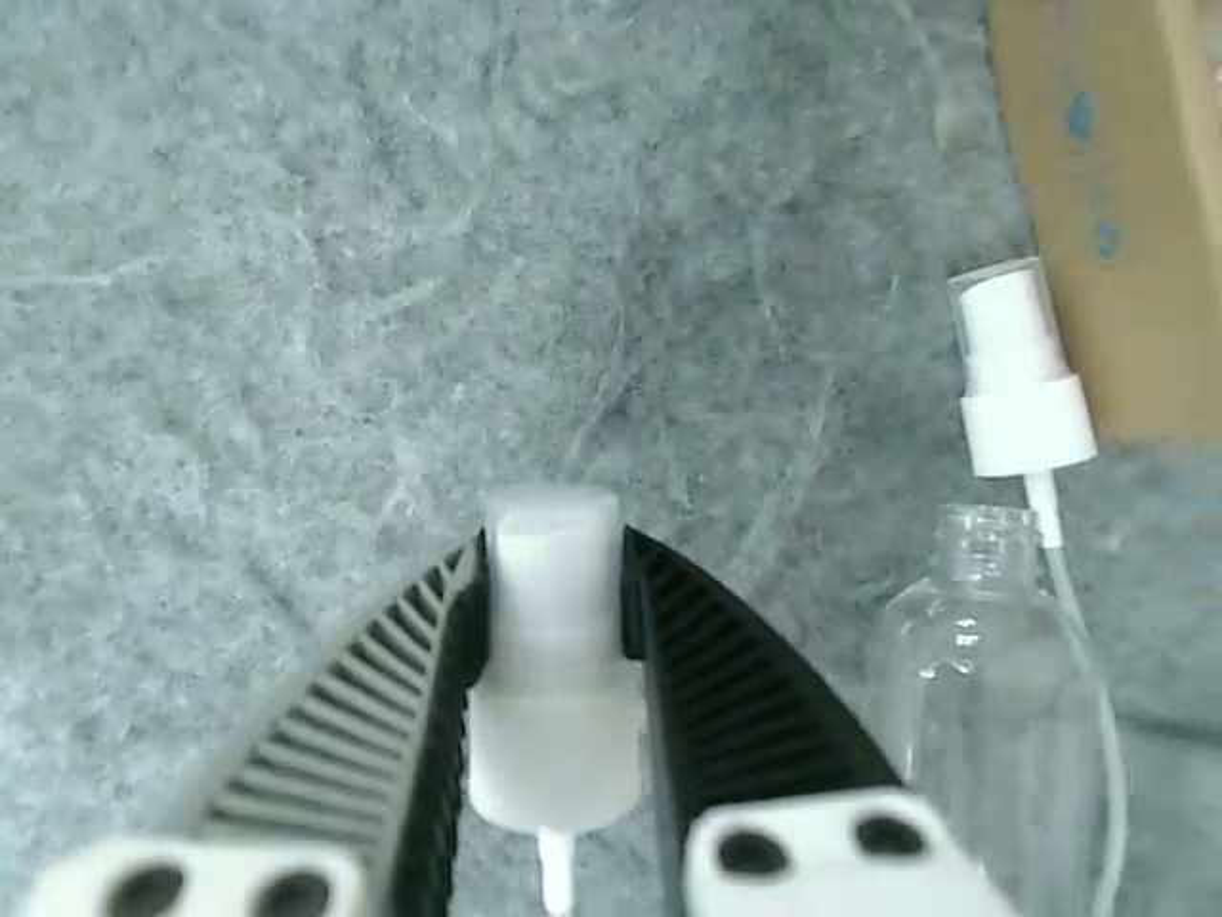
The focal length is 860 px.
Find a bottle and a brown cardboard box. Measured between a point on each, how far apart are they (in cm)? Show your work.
Bottle: at (982, 711), depth ~ 18.6 cm
Brown cardboard box: at (1104, 81), depth ~ 14.5 cm
Gap across the image ~ 11.8 cm
Depth gap = 18.6 - 14.5 = 4.1 cm
Total distance = sqrt(gap across the image**2 + depth gap**2) = sqrt(11.8**2 + 4.1**2) = 12.5 cm
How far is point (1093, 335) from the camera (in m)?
0.169
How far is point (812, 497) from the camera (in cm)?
18.6
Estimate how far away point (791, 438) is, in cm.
18.6
